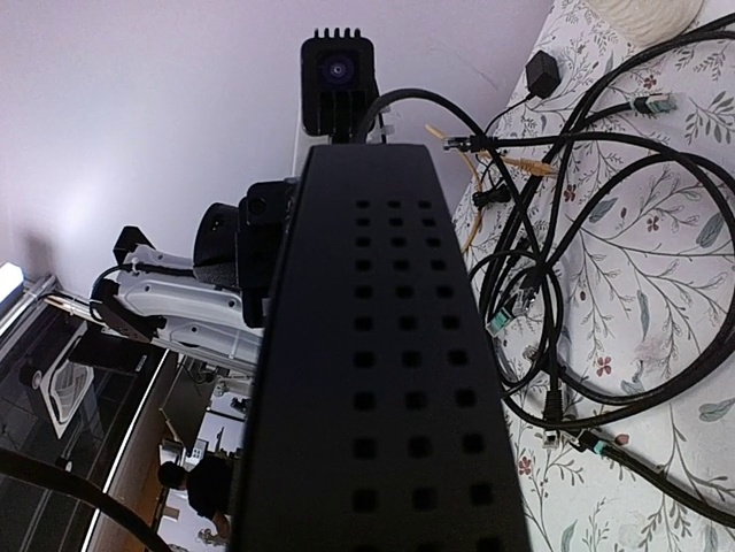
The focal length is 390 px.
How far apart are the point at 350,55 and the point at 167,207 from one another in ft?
1.856

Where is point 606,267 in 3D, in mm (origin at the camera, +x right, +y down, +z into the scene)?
(177, -5, 255)

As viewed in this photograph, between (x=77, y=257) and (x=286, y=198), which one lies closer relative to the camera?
(x=286, y=198)

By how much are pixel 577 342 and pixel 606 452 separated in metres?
0.092

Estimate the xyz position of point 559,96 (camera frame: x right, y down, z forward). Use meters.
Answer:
(0.211, -0.197, 0.368)

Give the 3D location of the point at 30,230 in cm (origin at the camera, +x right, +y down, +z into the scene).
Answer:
(-72.7, -9.3, 61.7)

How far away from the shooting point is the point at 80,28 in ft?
1.397

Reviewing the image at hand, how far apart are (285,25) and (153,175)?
0.328 metres

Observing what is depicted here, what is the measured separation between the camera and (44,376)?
8.435 feet

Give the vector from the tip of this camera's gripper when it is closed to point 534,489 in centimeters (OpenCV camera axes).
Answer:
(12.4, 11.1, 15.5)

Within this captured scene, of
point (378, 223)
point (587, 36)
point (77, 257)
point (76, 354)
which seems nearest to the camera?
point (378, 223)

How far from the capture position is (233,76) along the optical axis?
507 mm

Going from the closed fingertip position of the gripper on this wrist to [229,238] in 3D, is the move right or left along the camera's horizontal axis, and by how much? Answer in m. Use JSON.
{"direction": "left", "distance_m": 0.091}

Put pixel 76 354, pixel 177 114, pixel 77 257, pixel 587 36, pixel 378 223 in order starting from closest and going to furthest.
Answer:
pixel 378 223
pixel 587 36
pixel 177 114
pixel 77 257
pixel 76 354

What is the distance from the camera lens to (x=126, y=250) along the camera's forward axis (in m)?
0.350

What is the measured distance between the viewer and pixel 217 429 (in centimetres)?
380.6

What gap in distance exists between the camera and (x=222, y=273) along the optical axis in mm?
242

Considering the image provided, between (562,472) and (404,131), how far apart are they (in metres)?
0.506

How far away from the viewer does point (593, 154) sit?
0.298 meters

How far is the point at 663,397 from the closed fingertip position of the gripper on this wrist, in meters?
0.177

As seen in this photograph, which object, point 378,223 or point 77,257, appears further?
point 77,257

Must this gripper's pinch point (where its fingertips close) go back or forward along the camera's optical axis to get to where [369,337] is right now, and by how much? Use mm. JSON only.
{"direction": "back", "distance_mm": 44}

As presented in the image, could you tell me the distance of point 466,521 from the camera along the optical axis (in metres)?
0.034

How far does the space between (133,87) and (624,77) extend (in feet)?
2.153

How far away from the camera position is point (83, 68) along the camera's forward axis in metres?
0.465

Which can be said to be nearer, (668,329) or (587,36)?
(668,329)

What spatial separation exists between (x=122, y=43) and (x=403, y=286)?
0.667 meters
